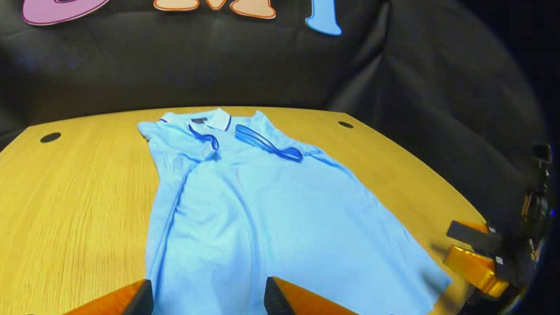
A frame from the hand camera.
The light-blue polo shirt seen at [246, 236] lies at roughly 22 cm from the camera.
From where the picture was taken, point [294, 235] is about 24 cm away.
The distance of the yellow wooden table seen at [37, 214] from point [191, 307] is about 24 cm.
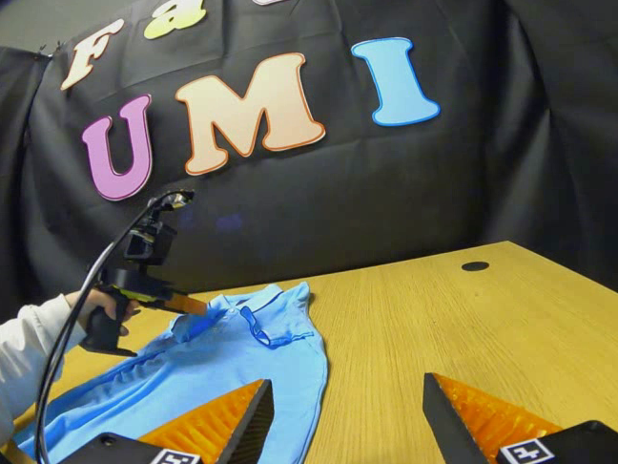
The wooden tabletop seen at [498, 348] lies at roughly 25 cm from the camera.
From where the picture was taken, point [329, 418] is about 22 cm away.
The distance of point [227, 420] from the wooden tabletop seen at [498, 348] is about 28 cm.
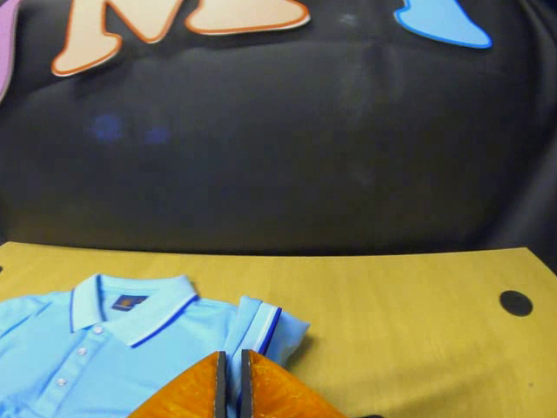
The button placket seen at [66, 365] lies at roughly 17 cm from the camera.
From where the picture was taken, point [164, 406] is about 7 cm away.
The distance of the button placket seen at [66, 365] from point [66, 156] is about 34 cm.
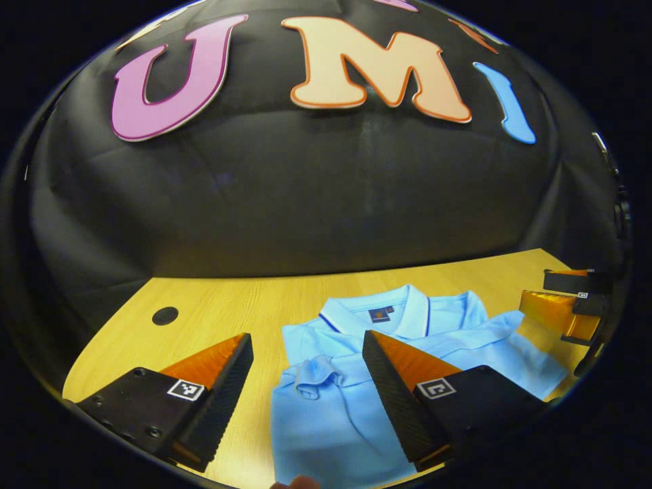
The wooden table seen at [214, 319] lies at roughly 28 cm from the camera.
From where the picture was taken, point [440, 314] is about 27 cm away.
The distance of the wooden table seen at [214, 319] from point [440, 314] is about 34 cm.
